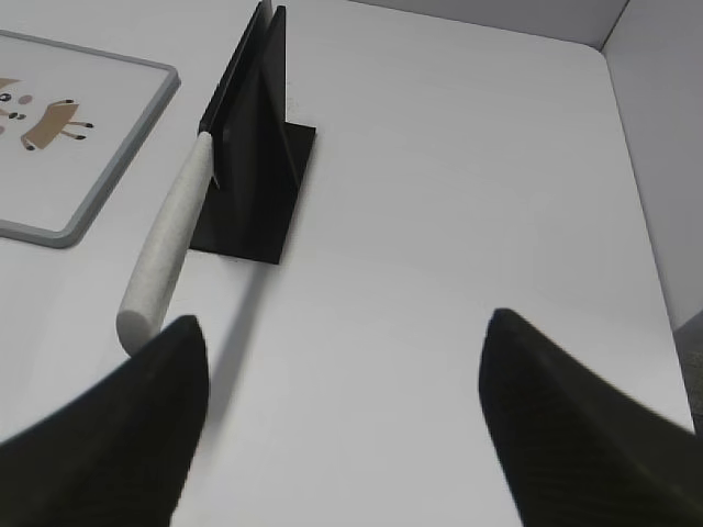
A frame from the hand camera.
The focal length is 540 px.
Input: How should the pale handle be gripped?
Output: Gently, around its middle, jaws either side.
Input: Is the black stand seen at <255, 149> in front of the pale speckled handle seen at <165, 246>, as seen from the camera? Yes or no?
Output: No
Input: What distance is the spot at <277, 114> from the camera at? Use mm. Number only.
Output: 405
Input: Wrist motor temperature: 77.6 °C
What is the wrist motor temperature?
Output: The wrist motor temperature is 77.6 °C.
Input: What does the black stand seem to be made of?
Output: Possibly plastic or painted metal.
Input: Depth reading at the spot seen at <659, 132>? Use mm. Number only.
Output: 502
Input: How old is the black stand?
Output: Can't tell from the photo.
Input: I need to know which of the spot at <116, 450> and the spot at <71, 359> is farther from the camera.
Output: spot at <71, 359>
